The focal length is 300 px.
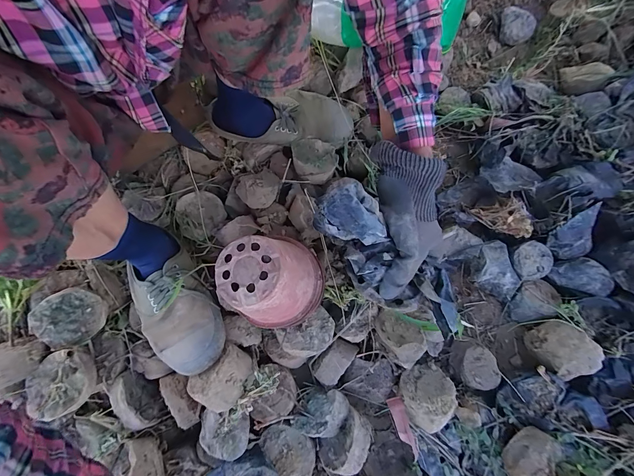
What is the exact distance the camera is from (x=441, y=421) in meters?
0.380

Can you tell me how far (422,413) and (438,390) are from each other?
0.037m

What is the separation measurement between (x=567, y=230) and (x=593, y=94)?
0.272m

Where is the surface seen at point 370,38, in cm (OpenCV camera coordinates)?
(4.9, -18.2, 27.7)

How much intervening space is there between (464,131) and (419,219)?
1.111 feet

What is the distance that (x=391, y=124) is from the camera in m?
0.297

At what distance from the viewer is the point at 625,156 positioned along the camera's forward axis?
0.454 metres

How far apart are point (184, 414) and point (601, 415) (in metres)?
0.516

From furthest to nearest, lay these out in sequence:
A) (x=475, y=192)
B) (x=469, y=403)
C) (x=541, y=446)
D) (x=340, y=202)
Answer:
(x=475, y=192) > (x=469, y=403) > (x=541, y=446) > (x=340, y=202)

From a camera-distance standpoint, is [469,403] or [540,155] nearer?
[469,403]

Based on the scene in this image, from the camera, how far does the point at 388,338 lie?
0.371 m

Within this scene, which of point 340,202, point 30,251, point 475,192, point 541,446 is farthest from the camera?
point 475,192

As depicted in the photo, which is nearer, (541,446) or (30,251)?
(30,251)

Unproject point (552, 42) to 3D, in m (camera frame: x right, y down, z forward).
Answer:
(0.457, -0.380, 0.590)

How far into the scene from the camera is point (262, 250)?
30.5 centimetres

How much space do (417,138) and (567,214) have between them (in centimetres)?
30.5

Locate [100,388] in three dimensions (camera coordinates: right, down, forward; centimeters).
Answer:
(-27.5, 19.1, 38.6)

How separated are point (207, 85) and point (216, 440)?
0.553 metres

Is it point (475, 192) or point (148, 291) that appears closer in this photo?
point (148, 291)

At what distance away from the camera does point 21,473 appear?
0.563ft

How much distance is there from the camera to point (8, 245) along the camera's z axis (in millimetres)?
167

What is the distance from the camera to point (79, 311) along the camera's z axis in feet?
1.248

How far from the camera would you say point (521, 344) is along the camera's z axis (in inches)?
17.58
